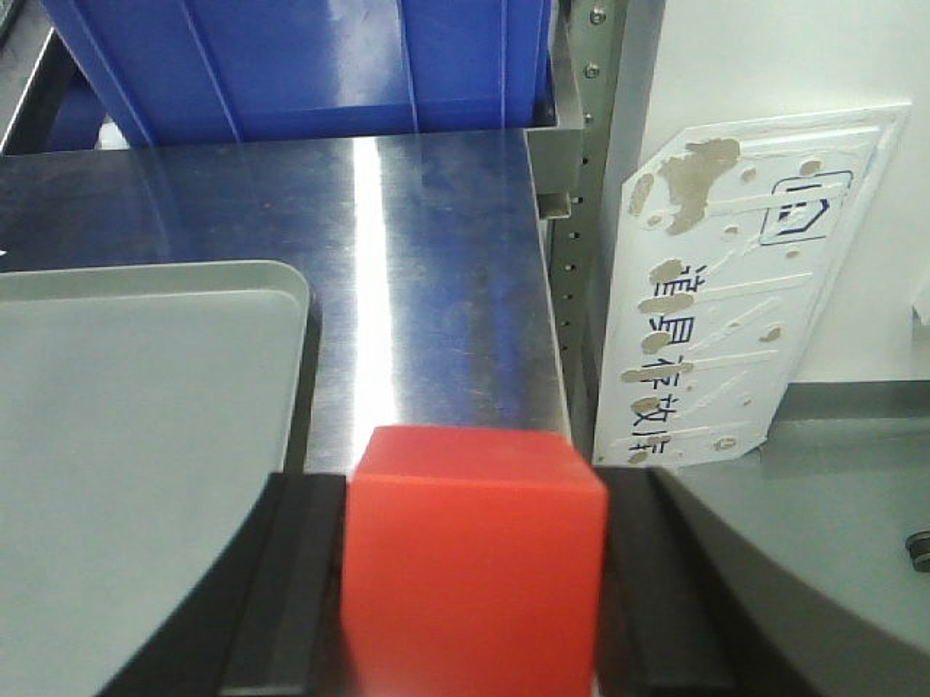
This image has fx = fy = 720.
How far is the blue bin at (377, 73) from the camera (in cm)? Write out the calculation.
Real span ≈ 31.8 cm
Edges: (83, 73), (550, 73)
Span in the image = 550 − 83 = 467 px
Distance from the camera = focal length × real span ÷ span in the image = 720 × 31.8 ÷ 467 = 49.0 cm
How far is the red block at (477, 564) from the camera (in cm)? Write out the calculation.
Real span ≈ 3.1 cm
Edges: (343, 558), (603, 571)
Span in the image = √((603 − 343)² + (571 − 558)²) = 260 px
Distance from the camera = focal length × real span ÷ span in the image = 720 × 3.1 ÷ 260 = 8.6 cm
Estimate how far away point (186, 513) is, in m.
0.33
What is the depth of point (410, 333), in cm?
40.0
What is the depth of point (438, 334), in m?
0.40
